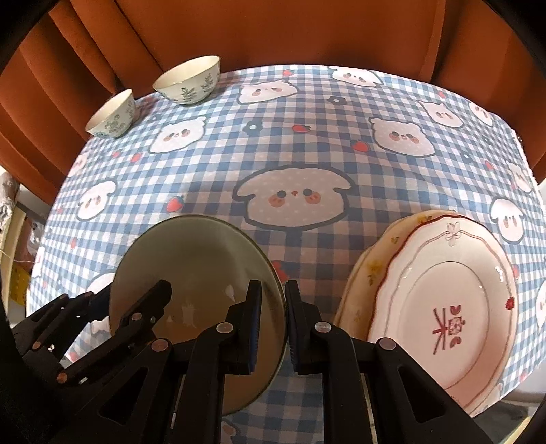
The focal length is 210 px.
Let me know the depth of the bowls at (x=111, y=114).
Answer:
0.249 m
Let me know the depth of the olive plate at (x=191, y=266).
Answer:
0.139 m
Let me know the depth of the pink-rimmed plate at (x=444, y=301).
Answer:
0.124 m
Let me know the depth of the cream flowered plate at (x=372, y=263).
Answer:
0.132 m
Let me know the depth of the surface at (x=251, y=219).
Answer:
0.204 m
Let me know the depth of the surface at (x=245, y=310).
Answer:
0.088 m
